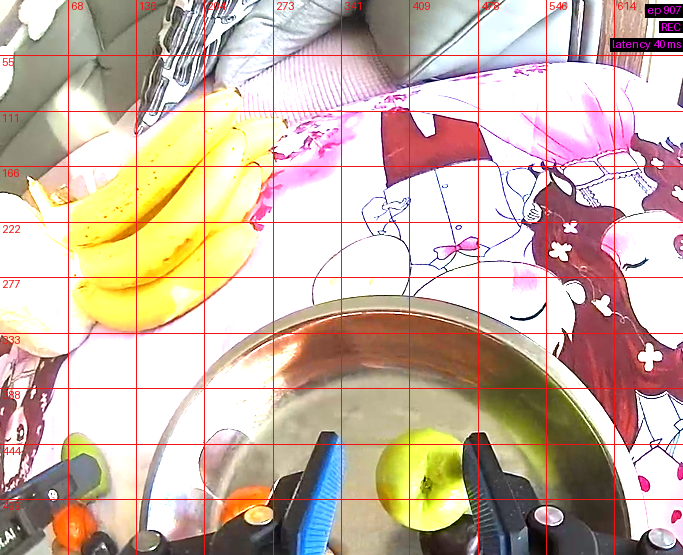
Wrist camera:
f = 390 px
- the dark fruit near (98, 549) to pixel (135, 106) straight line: 95.1 cm.
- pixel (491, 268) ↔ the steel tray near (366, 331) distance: 7.7 cm.
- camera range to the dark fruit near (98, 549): 17.0 cm.
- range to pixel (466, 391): 16.6 cm.
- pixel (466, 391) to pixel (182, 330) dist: 19.9 cm.
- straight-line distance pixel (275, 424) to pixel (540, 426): 13.3 cm.
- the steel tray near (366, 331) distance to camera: 18.3 cm.
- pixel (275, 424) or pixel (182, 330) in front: Pixel (275, 424).
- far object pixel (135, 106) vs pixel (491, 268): Pixel (135, 106).
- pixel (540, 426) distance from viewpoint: 13.7 cm.
